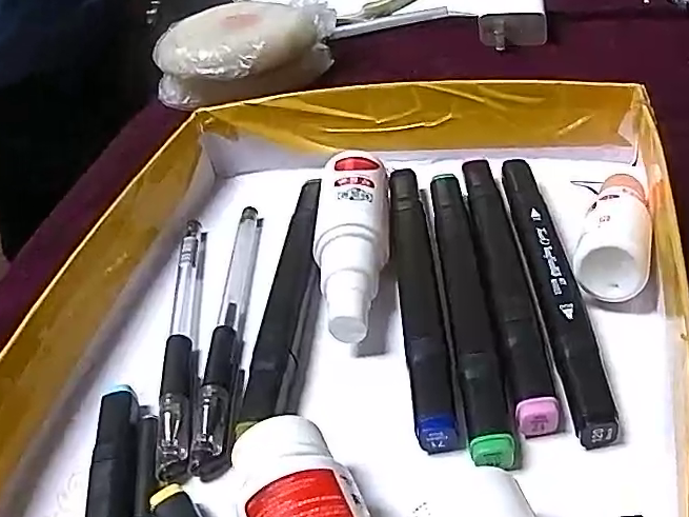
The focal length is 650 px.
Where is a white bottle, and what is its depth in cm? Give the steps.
Pixel: (352, 229)
Endpoints: (313, 247), (387, 247)
Span in the image = 387 - 313 = 74 px
Real span ≈ 2.8 cm
Depth = focal length * real span / span in the image = 650 * 2.8 / 74 = 24.6 cm
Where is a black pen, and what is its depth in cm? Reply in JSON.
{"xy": [574, 348], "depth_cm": 20.0}
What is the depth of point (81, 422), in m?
0.237
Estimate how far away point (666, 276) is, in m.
0.203
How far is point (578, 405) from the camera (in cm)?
18.8
